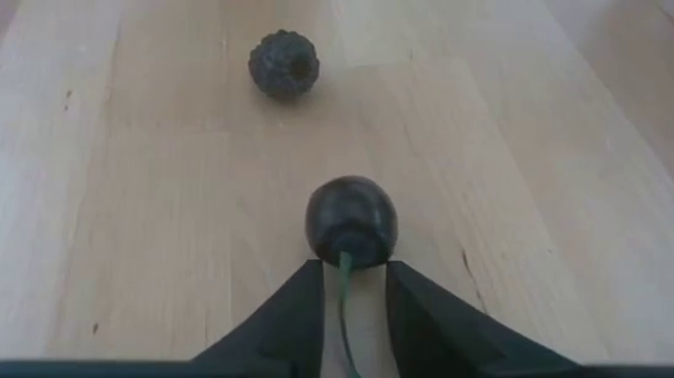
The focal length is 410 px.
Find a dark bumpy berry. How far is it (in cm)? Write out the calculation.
Position in the image: (283, 61)
Edges: (254, 78), (315, 50)
Apparent span = √((315 - 254)² + (78 - 50)²) = 67 px
Real span ≈ 2.2 cm
Depth = focal length · real span / apparent span = 410 · 2.2 / 67 = 13.5 cm
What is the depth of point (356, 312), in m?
0.101
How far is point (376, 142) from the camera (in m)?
0.132
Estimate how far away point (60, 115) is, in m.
0.141
